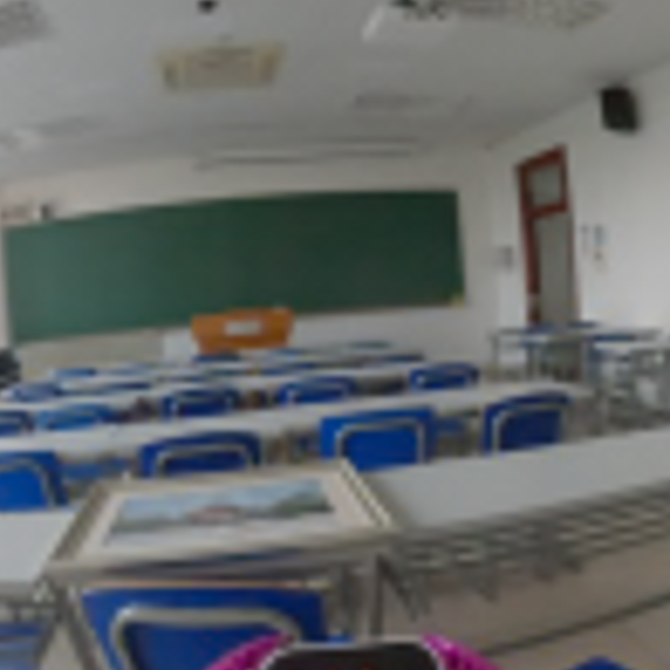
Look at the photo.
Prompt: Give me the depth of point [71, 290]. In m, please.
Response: 6.548m

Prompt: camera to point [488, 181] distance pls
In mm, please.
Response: 7548mm

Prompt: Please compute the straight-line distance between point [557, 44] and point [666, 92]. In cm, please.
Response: 110.6cm

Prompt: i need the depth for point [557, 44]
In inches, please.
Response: 158.4in

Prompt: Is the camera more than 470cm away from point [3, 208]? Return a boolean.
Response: true

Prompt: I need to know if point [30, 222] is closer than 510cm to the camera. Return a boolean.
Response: false

